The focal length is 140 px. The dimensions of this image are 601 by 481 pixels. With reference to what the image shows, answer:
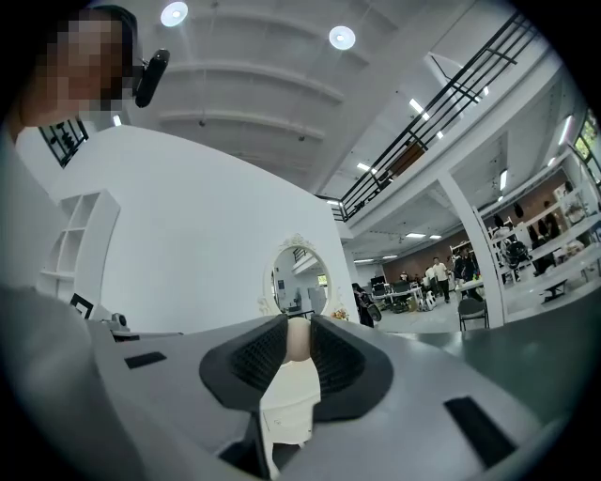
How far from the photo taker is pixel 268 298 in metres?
0.851

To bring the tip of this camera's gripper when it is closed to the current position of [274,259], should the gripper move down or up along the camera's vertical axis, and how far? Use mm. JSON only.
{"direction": "down", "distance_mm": 68}

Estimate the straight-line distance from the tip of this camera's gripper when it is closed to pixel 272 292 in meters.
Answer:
0.831

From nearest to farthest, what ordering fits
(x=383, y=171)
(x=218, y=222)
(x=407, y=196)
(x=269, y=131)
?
1. (x=218, y=222)
2. (x=407, y=196)
3. (x=383, y=171)
4. (x=269, y=131)

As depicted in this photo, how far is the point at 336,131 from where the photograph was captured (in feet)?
11.811

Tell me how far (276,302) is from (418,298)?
5745 millimetres

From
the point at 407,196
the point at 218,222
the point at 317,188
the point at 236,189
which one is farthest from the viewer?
the point at 317,188

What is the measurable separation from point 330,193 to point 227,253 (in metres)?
5.398

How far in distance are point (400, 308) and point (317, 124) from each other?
703.8cm

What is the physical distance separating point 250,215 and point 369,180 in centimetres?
327.5

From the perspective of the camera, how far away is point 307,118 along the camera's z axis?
3381 mm

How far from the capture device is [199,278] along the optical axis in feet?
2.328

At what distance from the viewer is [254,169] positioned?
1.286m

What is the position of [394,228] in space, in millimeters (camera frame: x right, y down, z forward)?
(2799, -410, 3721)

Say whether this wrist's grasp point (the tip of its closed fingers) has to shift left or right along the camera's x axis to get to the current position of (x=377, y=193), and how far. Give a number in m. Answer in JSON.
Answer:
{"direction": "right", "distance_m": 1.817}

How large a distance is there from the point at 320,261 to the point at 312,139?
177.13 inches

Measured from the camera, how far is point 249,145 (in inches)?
149.98

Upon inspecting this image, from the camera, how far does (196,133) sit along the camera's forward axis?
3038 millimetres

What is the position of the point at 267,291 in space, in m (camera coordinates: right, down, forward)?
(-0.218, 0.318, 0.865)

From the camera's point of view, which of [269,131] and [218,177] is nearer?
[218,177]

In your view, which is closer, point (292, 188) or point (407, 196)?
point (292, 188)

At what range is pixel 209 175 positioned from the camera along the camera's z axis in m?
1.026

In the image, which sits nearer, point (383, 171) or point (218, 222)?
point (218, 222)

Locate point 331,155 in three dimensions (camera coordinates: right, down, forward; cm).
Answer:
(100.9, -283.4, 408.6)

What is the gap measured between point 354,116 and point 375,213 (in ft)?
9.423

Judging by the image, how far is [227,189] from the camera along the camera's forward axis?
3.448ft

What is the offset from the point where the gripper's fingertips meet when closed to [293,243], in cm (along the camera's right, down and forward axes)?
(-5.0, -4.3, 94.9)
